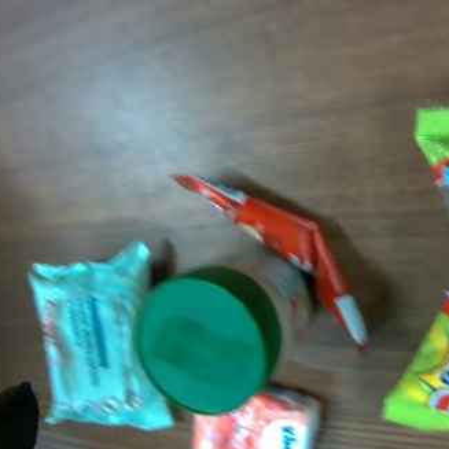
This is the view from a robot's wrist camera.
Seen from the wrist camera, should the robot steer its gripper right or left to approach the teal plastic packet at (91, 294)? left
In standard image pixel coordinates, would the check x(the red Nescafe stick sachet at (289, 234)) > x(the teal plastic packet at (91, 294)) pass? yes
